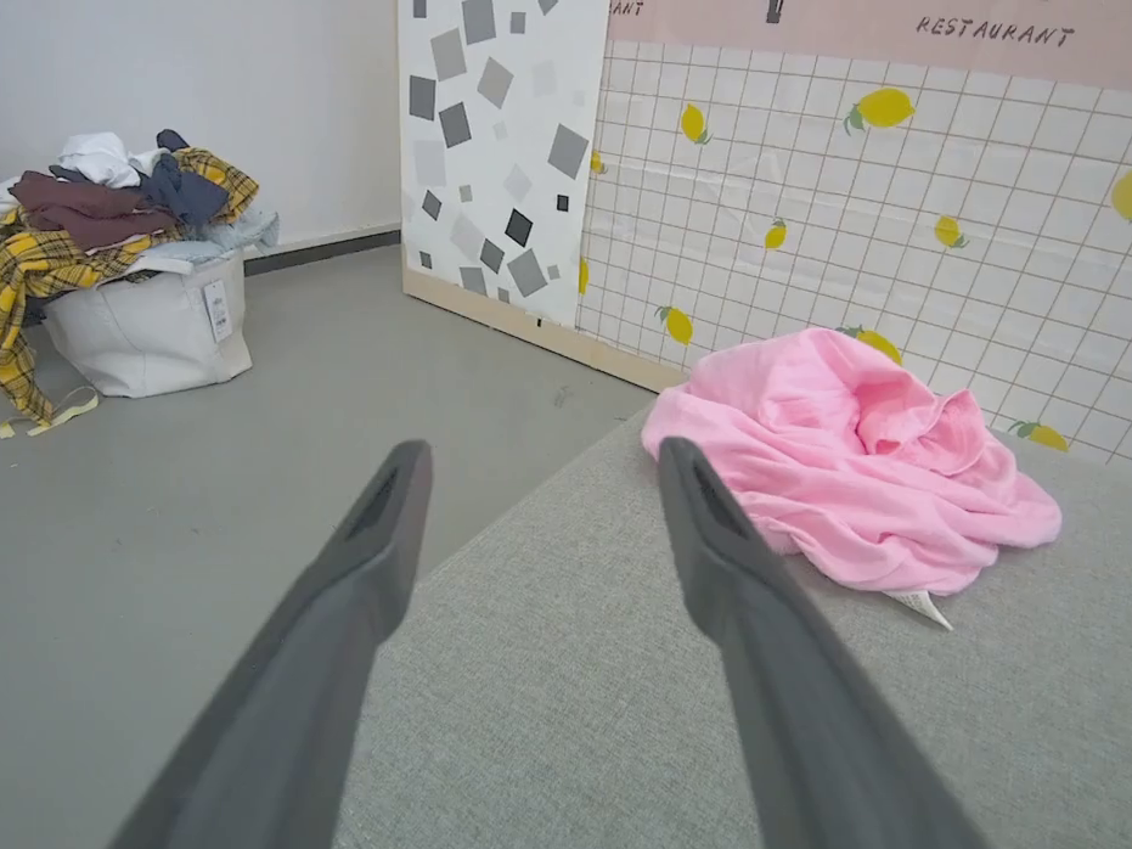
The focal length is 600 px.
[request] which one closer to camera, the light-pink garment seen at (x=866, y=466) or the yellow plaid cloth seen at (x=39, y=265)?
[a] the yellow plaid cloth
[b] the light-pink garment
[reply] b
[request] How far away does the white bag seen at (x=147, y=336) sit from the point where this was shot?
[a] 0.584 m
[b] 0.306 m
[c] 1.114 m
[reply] c
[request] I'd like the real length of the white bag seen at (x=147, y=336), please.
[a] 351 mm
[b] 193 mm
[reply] a
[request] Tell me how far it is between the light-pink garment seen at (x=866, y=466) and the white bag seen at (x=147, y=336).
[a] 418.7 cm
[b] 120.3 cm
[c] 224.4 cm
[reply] b
